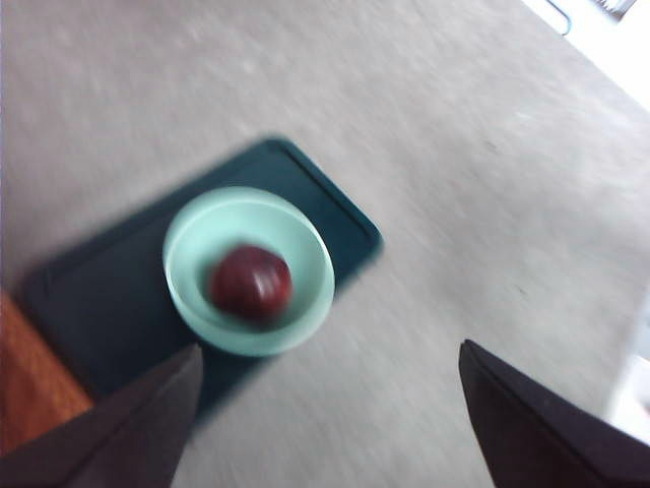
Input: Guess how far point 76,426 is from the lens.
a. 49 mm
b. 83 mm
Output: b. 83 mm
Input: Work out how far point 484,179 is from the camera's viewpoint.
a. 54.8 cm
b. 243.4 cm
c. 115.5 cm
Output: a. 54.8 cm
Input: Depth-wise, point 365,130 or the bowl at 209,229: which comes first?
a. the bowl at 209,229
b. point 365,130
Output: a. the bowl at 209,229
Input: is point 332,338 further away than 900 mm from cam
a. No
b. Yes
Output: a. No
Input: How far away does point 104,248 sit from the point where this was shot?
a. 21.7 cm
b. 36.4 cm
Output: b. 36.4 cm
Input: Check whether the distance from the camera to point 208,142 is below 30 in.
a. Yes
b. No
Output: a. Yes
